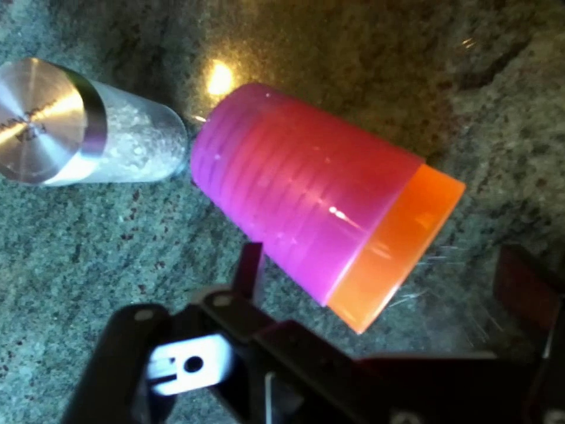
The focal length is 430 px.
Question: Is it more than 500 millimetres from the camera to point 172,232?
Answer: No.

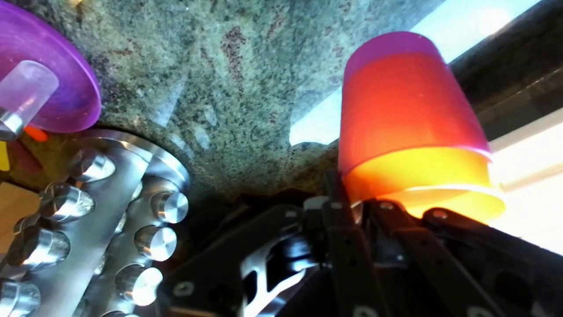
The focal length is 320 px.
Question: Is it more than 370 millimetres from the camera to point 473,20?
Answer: No.

